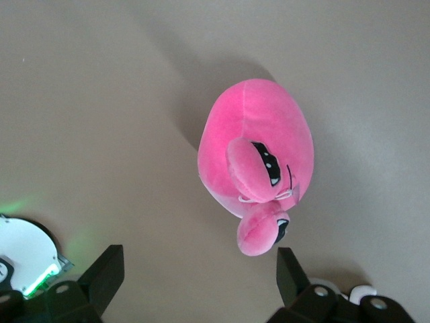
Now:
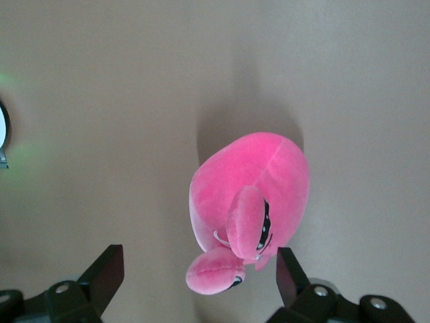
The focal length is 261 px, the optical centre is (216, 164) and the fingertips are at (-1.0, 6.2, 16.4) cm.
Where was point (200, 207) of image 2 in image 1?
[215, 187]
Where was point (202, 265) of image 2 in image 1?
[243, 230]
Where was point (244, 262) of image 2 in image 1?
[281, 205]
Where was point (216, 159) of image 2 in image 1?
[203, 139]
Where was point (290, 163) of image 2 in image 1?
[263, 97]
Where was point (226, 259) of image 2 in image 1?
[259, 212]
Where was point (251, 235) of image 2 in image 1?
[256, 177]
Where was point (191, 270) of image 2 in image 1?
[239, 240]
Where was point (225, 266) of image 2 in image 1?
[261, 218]
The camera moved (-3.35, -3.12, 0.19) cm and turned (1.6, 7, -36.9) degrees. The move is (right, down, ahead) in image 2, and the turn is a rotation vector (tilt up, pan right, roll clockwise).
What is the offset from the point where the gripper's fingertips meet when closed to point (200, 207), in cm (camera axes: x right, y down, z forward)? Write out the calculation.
Same point in image 1: (215, 187)
Lens distortion: small
With the camera's turn undone = (215, 187) rotated by (-1.6, -7, 36.9) degrees = (169, 179)
Disparity in x = 169 - 200 = -31 px
Pixels from centre = 169 - 216 = -47 px
Depth = (focal length * move right - pixels from centre * move ahead) / disparity = (261 * (-3.35) - (-47) * 0.19) / (-31) = (-874.35 - (-8.93)) / (-31) = -865.42 / (-31) = 27.9 cm
Right of the camera = (x - centre x) * depth / focal length = (200 - 216) * 27.9 / 261 = -1.7 cm
Down from the camera = (y - centre y) * depth / focal length = (207 - 164) * 27.9 / 261 = 4.6 cm
From the fingertips = (right, down, depth) - fingertips = (-1.7, 4.6, 27.9) - (-1.0, 6.2, 16.4) = (-0.7, -1.6, 11.5) cm
Between the fingers? no
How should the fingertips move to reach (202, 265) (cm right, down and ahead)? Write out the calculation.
Same point in image 1: (243, 230)
Lens distortion: small
With the camera's turn undone = (243, 230) rotated by (-1.6, -7, 36.9) degrees = (165, 231)
Disparity in x = 165 - 202 = -37 px
Pixels from centre = 165 - 216 = -51 px
Depth = (focal length * move right - pixels from centre * move ahead) / disparity = (261 * (-3.35) - (-51) * 0.19) / (-37) = (-874.35 - (-9.69)) / (-37) = -864.66 / (-37) = 23.4 cm
Right of the camera = (x - centre x) * depth / focal length = (202 - 216) * 23.4 / 261 = -1.3 cm
Down from the camera = (y - centre y) * depth / focal length = (265 - 164) * 23.4 / 261 = 9.1 cm
From the fingertips = (right, down, depth) - fingertips = (-1.3, 9.1, 23.4) - (-1.0, 6.2, 16.4) = (-0.3, 2.9, 7.0) cm
Between the fingers? no
